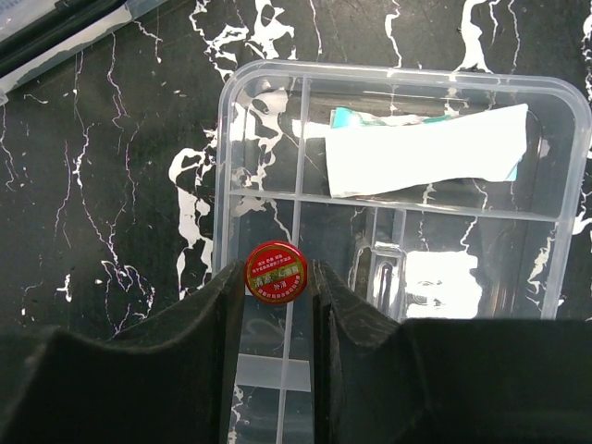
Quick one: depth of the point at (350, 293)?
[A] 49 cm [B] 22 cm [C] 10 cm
C
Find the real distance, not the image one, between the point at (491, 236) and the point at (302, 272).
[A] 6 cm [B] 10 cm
B
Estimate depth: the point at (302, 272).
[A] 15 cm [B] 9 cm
A
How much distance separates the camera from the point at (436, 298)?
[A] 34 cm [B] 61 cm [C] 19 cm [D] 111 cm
C
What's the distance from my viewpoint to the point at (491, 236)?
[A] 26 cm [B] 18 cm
B
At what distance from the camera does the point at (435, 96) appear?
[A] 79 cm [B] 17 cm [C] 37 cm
B
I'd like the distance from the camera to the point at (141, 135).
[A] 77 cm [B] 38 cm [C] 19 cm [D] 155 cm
C
